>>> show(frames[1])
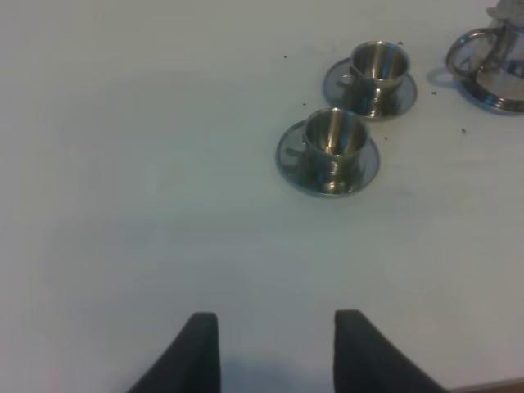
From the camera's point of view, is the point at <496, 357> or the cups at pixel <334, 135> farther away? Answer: The cups at pixel <334, 135> are farther.
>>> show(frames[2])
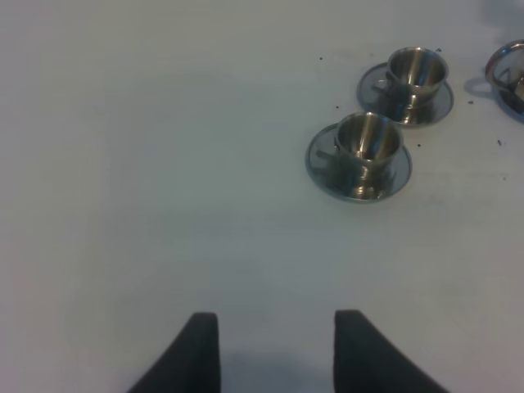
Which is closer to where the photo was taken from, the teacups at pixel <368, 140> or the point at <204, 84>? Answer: The teacups at pixel <368, 140> are nearer.
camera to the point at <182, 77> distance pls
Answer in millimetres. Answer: I'd say 509 mm.
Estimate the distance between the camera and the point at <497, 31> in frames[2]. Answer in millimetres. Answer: Around 568 mm.
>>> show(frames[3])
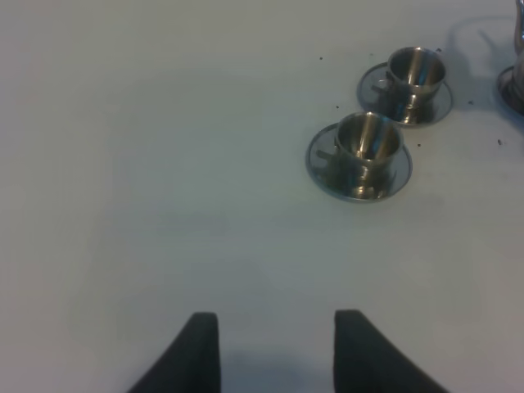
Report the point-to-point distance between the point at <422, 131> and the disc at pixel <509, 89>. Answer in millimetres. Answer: My estimate is 100 mm.
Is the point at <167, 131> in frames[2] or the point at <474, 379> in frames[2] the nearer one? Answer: The point at <474, 379> in frames[2] sits closer.
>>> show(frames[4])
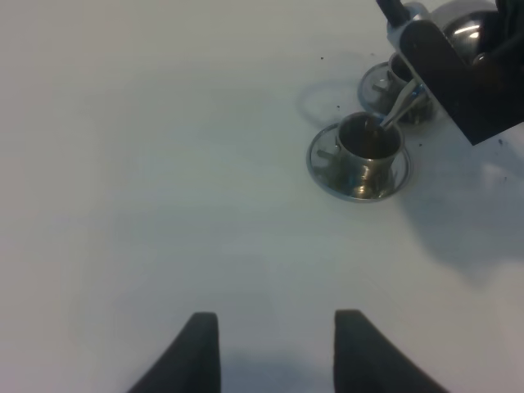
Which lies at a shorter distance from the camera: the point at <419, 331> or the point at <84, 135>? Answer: The point at <419, 331> is nearer.
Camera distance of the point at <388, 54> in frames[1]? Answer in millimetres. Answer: Its depth is about 483 mm.
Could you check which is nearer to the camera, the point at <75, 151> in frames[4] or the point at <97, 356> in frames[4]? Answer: Looks like the point at <97, 356> in frames[4].
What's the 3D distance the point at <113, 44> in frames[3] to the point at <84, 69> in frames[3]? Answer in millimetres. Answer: My estimate is 46 mm.
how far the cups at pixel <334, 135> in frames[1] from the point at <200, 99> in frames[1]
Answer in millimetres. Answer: Roughly 147 mm.
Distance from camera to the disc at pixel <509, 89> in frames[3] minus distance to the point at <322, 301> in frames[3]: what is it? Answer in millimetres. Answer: 116 mm farther.
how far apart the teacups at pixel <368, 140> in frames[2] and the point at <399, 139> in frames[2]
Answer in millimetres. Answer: Roughly 29 mm in a straight line.
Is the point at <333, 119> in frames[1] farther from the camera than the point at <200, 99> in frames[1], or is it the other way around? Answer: I'd go with the point at <200, 99> in frames[1].
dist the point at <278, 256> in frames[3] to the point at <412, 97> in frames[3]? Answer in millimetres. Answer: It comes to 202 mm.
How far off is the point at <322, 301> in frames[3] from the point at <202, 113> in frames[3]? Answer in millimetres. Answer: About 218 mm apart.
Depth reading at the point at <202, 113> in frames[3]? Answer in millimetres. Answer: Its depth is about 481 mm.
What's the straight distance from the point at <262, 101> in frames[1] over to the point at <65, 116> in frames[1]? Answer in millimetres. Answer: I'd say 189 mm.
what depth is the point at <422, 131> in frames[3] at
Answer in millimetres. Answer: 480 mm, roughly.
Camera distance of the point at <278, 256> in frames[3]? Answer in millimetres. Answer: About 399 mm from the camera.
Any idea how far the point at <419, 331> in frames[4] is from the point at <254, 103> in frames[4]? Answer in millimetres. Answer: Approximately 260 mm.
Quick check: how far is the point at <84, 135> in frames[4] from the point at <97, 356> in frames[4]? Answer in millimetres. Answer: Just about 208 mm.
